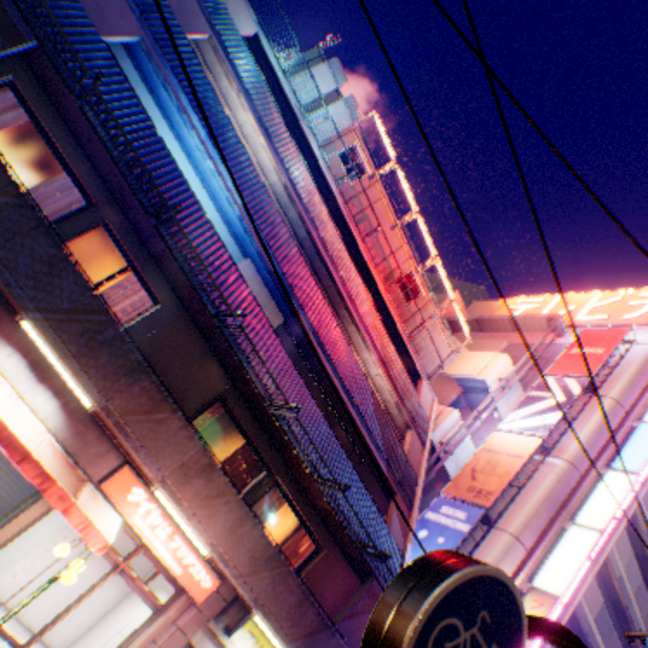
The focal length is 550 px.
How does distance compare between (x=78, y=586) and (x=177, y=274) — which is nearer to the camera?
(x=177, y=274)

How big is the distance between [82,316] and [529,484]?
1910 centimetres

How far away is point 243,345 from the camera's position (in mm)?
13490

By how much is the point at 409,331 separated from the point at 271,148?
11.0 m

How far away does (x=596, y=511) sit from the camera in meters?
21.8

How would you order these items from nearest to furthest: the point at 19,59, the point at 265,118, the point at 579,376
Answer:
the point at 19,59 → the point at 265,118 → the point at 579,376

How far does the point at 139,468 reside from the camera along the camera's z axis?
1279 cm

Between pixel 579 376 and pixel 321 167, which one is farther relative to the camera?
pixel 579 376

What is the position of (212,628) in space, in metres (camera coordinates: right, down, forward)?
(-2.78, 7.66, 13.42)

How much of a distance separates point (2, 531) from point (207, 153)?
1008 cm

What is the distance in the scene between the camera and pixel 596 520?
21.5 meters

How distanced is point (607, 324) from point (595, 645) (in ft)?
55.2

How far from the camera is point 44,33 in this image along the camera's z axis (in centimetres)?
1137

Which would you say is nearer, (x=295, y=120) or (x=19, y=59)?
(x=19, y=59)

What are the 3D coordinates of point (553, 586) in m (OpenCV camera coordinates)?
(8.78, 10.03, 19.74)

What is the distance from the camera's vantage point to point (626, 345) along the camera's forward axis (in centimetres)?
2835

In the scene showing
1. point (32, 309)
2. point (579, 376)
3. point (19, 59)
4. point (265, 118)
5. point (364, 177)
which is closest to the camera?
point (32, 309)

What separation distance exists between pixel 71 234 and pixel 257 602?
377 inches

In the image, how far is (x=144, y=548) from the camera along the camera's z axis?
13.3 m

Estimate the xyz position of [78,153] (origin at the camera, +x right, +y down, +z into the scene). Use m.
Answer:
(-5.23, -3.60, 12.75)

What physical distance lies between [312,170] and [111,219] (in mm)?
11405

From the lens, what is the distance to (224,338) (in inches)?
514

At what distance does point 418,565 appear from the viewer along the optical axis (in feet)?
4.97
